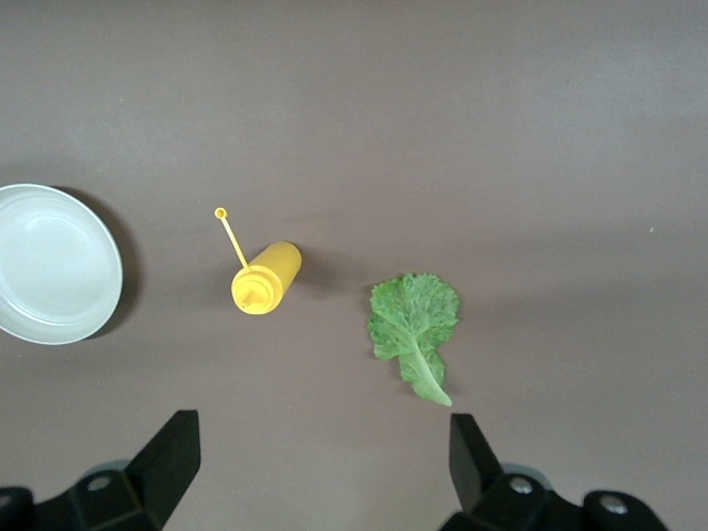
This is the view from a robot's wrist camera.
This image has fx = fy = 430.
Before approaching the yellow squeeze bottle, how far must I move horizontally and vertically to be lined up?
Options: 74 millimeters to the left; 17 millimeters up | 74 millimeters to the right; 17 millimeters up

74 millimeters to the left; 17 millimeters up

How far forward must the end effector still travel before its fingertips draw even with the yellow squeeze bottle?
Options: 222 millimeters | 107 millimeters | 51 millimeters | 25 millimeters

222 millimeters

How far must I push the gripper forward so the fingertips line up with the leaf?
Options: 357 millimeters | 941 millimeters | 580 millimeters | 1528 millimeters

357 millimeters

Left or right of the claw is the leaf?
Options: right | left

right

